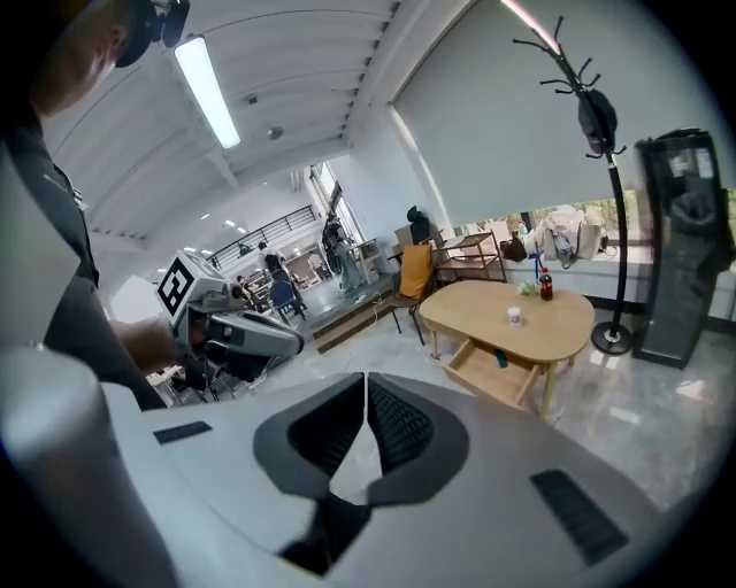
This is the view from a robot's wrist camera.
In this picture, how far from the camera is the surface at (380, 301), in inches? 105.0 inches.
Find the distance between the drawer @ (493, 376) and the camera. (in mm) 590 millimetres.
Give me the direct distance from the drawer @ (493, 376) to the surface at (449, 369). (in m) 0.196 metres.
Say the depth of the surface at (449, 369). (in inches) 26.7 inches.
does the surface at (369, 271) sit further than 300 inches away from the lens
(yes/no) No.
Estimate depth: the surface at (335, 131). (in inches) 86.2 inches.
